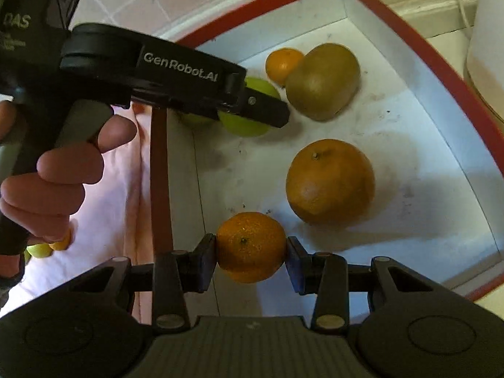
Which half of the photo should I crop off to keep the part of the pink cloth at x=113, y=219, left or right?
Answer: right
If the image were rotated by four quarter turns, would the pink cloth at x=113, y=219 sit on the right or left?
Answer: left
